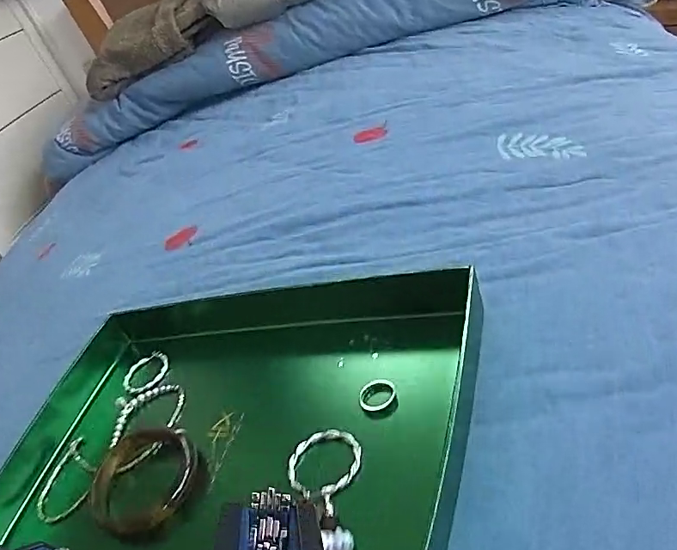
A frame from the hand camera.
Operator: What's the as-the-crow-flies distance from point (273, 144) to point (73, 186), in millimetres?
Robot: Somewhere around 682 millimetres.
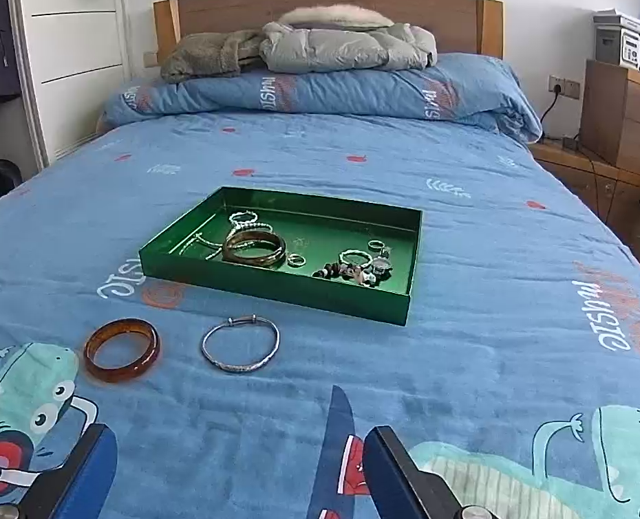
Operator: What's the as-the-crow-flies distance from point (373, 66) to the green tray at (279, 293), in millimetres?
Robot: Somewhere around 1177 millimetres.
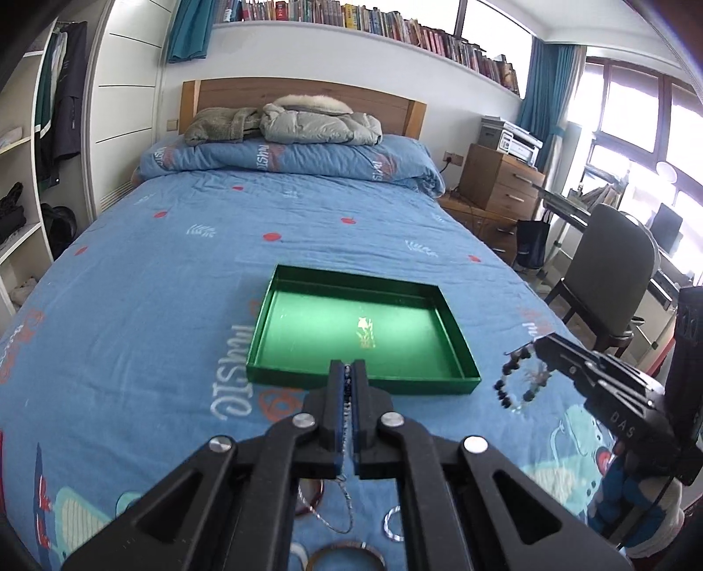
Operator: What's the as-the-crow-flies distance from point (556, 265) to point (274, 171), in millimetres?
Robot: Somewhere around 1986 millimetres.
